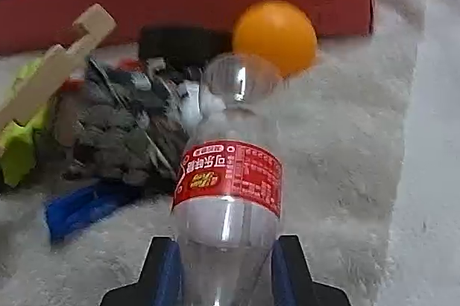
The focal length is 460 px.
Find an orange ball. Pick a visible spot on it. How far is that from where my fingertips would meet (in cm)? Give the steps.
Where the fingertips would meet: at (232, 257), depth ≈ 12.9 cm
Orange ball: at (274, 30), depth ≈ 20.0 cm
Forward = object depth − fingertip depth = 20.0 − 12.9 = 7.1 cm
Right of the fingertips ≈ 1.9 cm
Down from the fingertips ≈ -8.2 cm
Total distance = √(forward² + right² + down²) = √(7.1² + 1.9² + (-8.2)²) = 11.0 cm
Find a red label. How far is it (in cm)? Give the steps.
Position in the image: (217, 167)
Edges: (180, 171), (281, 180)
Apparent span = √((281 − 180)² + (180 − 171)²) = 101 px
Actual span ≈ 2.8 cm
Distance from the camera = focal length × actual span ÷ apparent span = 460 × 2.8 ÷ 101 = 12.8 cm
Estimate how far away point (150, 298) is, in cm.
9.2
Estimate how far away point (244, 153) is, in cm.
12.5
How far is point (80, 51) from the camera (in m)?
0.161
